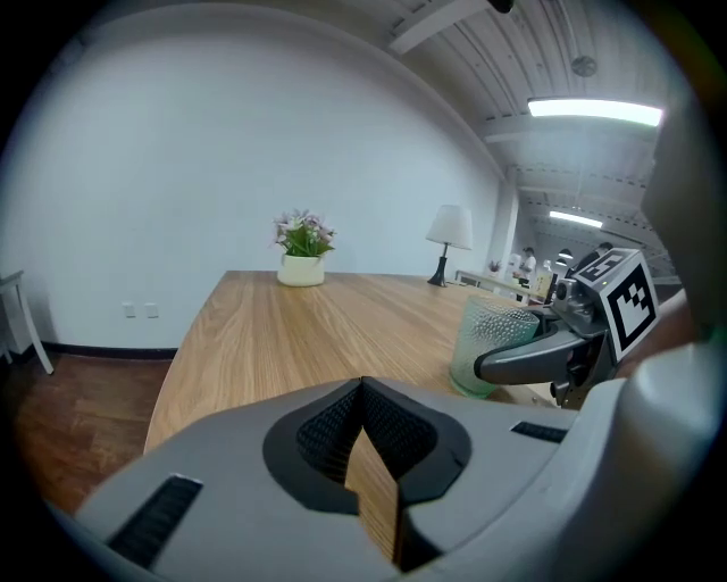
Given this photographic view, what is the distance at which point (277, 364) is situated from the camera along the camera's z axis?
0.174 metres

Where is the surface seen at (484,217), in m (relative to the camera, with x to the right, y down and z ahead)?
(1.825, -1.017, 2.103)

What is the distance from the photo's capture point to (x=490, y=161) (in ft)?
5.887

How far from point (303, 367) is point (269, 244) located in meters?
1.001

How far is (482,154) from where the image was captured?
167.1cm

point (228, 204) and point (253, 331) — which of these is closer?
point (253, 331)

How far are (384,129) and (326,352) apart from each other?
154.7 centimetres

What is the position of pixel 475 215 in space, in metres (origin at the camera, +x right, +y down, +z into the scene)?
(1.543, -0.959, 1.956)

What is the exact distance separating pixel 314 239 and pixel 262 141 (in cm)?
91.7

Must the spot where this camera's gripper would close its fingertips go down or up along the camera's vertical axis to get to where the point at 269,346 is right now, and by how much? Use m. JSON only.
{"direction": "down", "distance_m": 0.024}

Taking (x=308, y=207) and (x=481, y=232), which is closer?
(x=308, y=207)

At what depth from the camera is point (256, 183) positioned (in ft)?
2.661

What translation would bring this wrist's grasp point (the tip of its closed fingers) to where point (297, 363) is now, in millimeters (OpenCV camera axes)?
(-82, 36, 73)

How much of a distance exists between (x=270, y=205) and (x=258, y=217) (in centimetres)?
10.5

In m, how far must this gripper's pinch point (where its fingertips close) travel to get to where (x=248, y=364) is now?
0.147

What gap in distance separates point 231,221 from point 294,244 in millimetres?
766

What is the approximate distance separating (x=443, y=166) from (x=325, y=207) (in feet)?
4.348

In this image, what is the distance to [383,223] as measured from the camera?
131.6 centimetres

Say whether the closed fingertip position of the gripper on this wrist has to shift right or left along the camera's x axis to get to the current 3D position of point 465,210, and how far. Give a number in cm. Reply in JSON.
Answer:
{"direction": "right", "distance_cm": 40.8}

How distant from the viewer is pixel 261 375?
15.3cm

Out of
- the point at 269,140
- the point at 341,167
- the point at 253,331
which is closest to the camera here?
the point at 253,331

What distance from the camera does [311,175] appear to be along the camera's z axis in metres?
0.948

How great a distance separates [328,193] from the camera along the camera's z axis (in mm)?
1041

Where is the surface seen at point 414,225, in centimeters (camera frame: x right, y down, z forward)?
(48.8, -55.9, 148.0)

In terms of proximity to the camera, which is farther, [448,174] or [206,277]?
[448,174]

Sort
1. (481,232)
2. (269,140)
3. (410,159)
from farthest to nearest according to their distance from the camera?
(481,232) → (410,159) → (269,140)

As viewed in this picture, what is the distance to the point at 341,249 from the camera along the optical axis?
1.220 meters
